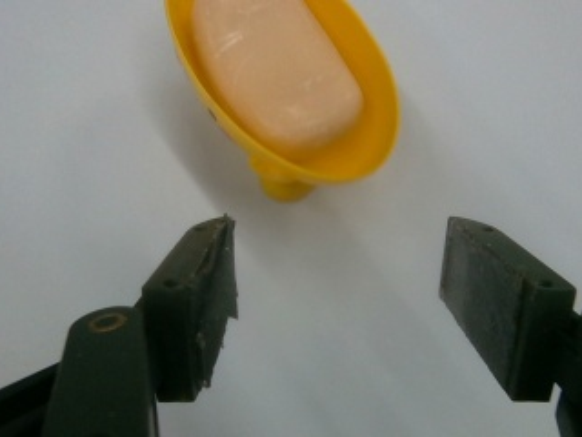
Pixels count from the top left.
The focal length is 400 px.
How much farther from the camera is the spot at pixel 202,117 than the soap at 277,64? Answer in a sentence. The gap is 4.3 cm.
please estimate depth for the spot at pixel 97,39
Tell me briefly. Somewhere near 21.6 cm.
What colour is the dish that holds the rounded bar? The dish is yellow.
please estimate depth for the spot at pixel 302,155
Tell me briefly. Roughly 16.1 cm.
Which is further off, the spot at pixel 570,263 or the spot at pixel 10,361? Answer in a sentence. The spot at pixel 570,263 is further.
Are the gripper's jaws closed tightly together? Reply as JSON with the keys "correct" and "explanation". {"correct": false, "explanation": "The jaws are open, with a wide gap between them."}
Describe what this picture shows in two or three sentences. A robot gripper's two dark jaws are open at the lower edges of the view, above a plain, pale surface. Beyond them, near the top, is a small oval dish holding a smooth, rounded block that looks like a bar of soap. The dish is partly cut off by the top edge of the picture.
